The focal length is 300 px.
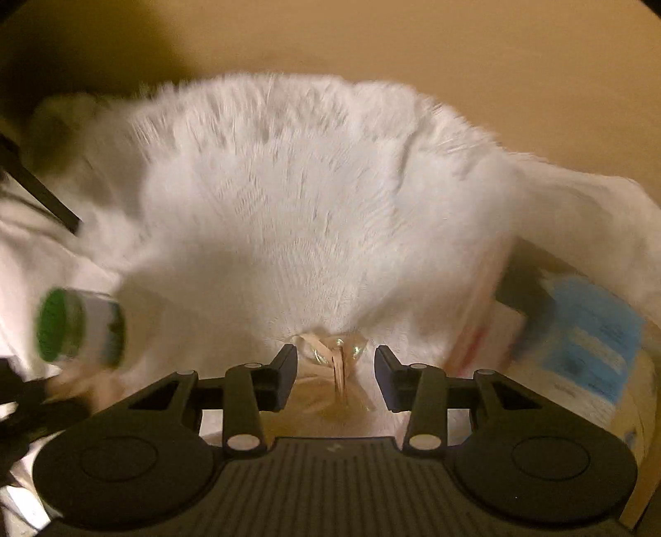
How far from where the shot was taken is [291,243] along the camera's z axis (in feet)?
0.749

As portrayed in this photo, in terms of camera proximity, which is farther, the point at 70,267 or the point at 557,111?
the point at 70,267

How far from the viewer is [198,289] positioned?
242 mm

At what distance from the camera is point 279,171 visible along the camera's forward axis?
0.196 meters

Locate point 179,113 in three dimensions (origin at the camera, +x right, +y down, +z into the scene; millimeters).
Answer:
(-111, -114, 177)

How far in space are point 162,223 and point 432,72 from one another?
0.238 m

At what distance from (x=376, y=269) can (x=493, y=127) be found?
12.9cm

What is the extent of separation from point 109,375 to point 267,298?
0.176 m

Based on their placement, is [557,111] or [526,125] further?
[526,125]

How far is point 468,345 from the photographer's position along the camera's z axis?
14.6 centimetres

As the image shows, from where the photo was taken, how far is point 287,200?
0.209m

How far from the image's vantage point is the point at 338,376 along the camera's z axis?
20.2 cm

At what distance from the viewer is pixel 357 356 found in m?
0.207

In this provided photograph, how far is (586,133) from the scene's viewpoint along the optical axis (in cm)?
12.8

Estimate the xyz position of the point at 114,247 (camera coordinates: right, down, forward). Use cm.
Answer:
(-23.1, -2.9, 26.1)

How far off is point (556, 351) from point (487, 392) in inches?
2.85

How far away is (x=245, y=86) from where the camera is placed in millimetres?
165

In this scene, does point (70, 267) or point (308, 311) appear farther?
point (70, 267)

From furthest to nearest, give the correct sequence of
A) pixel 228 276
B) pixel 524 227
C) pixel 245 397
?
1. pixel 228 276
2. pixel 524 227
3. pixel 245 397

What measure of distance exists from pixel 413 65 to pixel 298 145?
0.287 ft

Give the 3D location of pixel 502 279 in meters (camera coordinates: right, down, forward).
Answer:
(0.087, 0.002, 0.148)

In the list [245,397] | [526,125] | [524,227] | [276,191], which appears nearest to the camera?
[245,397]

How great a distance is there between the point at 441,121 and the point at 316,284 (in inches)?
5.62
